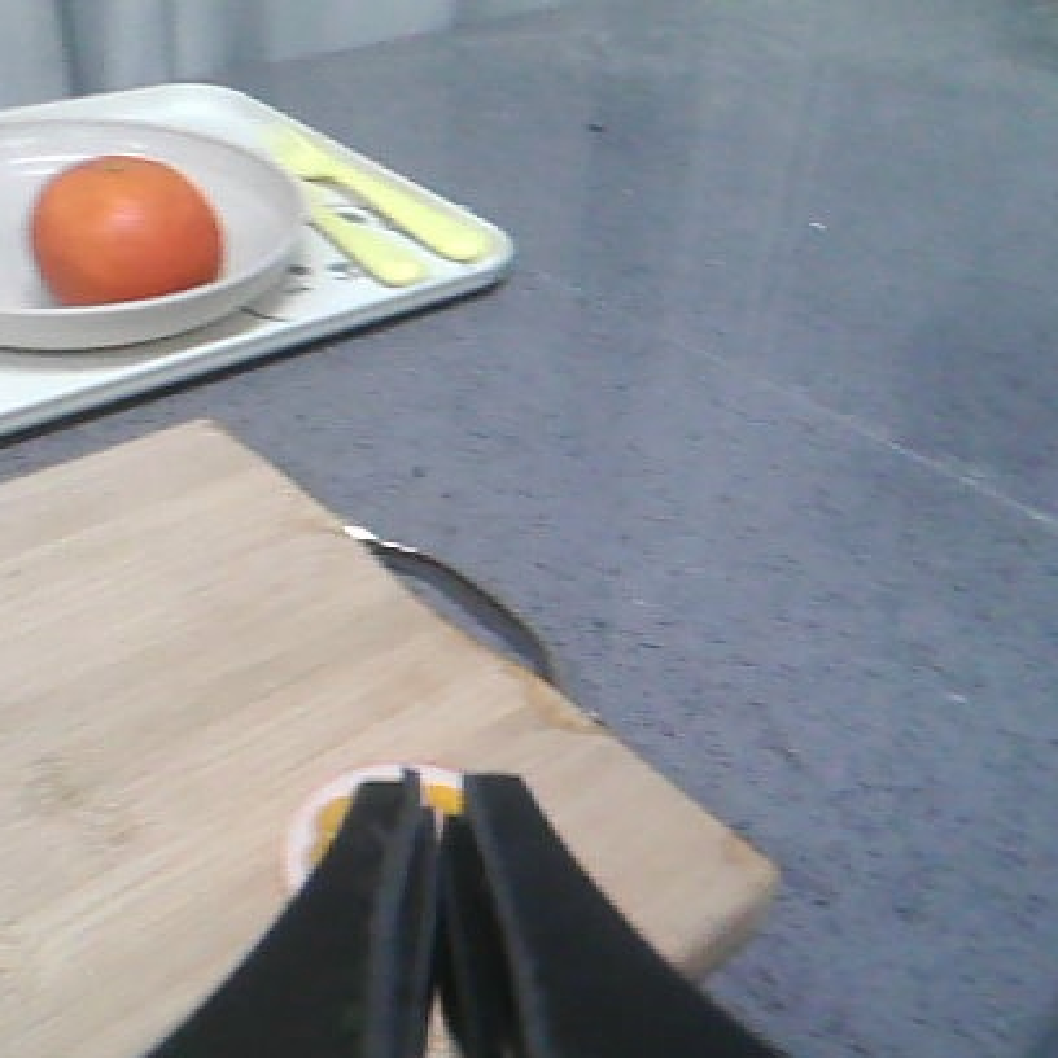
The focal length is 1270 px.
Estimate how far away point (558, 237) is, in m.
0.610
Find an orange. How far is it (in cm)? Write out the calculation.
Location: (128, 232)
Edges: (31, 240), (213, 214)
Apparent size = sqrt((213 - 31)^2 + (240 - 214)^2) = 184 px
Actual size: about 6.6 cm
Distance from the camera = focal length * actual size / apparent size = 1270 * 6.6 / 184 = 45.6 cm
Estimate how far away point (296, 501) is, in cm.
38.9
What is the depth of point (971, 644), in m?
0.382
